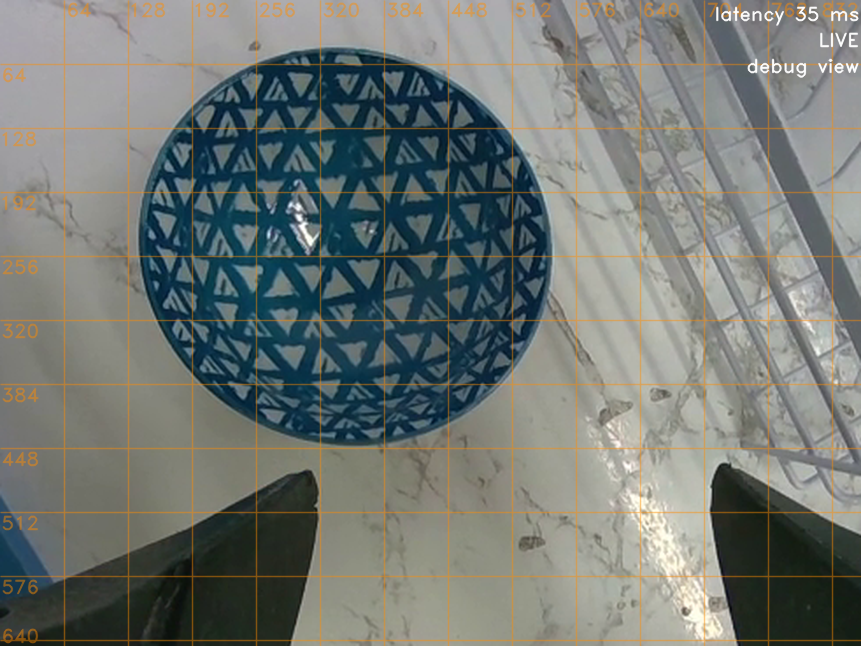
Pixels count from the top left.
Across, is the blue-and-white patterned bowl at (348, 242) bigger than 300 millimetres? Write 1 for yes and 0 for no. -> 0
